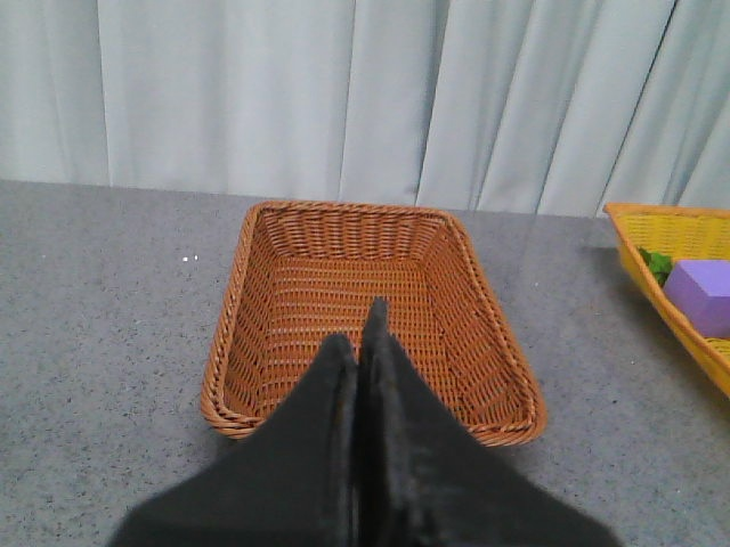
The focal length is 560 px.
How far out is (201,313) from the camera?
559mm

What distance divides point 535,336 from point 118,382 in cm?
40.2

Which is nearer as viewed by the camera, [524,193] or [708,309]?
[708,309]

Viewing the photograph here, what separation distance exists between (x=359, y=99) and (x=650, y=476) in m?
0.531

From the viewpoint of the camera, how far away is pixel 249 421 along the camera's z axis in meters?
0.362

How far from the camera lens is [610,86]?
2.502ft

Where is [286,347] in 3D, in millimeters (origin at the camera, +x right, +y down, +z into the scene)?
(-72, 90, 512)

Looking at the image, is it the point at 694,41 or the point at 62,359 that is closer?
the point at 62,359

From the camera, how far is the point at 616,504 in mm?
420

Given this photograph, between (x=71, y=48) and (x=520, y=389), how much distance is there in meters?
0.641

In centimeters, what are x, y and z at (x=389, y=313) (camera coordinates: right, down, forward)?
(2.4, 6.8, 57.6)

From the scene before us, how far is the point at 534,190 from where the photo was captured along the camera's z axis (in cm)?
85.0

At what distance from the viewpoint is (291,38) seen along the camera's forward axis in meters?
0.698

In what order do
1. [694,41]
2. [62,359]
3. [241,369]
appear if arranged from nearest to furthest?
[241,369] < [62,359] < [694,41]

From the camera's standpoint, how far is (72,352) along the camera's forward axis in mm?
496

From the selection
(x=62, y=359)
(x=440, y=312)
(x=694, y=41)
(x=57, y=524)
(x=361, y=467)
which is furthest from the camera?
(x=694, y=41)

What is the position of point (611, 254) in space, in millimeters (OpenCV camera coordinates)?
(334, 9, 765)

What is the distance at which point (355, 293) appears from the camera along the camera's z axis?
596mm

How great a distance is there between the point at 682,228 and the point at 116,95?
73.8 cm

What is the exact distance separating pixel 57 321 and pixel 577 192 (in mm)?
702

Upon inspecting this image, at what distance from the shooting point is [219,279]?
61.2cm

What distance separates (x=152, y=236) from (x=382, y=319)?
0.616m

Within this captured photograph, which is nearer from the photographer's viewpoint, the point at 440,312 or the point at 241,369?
the point at 241,369
